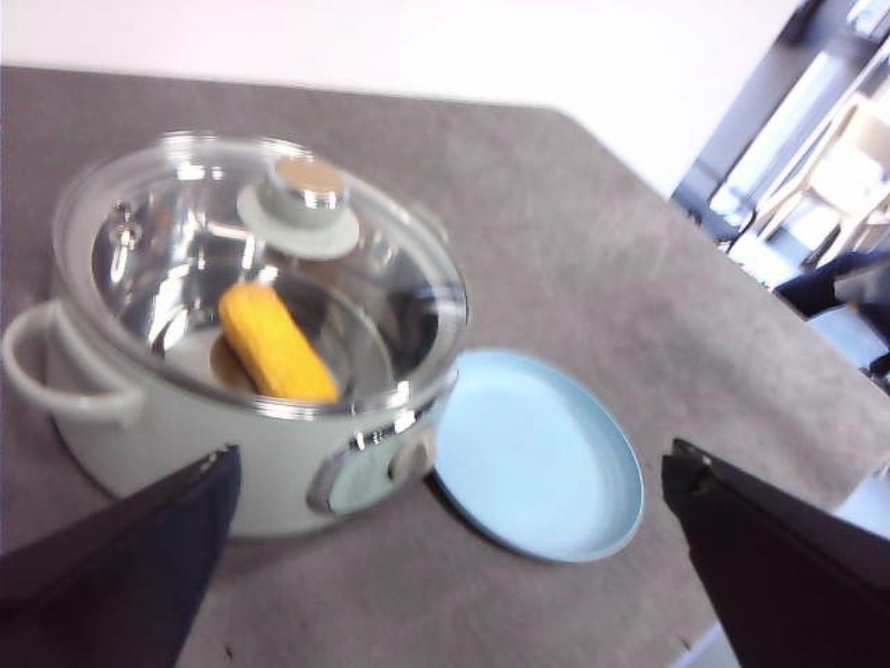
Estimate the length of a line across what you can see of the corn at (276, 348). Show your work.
Physical size ~ 4.3 cm
Edges: (245, 369), (302, 331)
Size in pixels = sqrt((302 - 245)**2 + (369 - 331)**2) = 69 px
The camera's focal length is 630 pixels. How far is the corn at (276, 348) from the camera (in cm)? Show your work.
Depth = focal length * physical size / size in pixels = 630 * 4.3 / 69 = 39.3 cm
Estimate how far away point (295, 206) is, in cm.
34.4
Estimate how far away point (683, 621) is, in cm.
6.3
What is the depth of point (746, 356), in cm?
79.4
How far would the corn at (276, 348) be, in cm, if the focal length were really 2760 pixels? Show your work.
Depth = focal length * physical size / size in pixels = 2760 * 4.3 / 69 = 172.0 cm
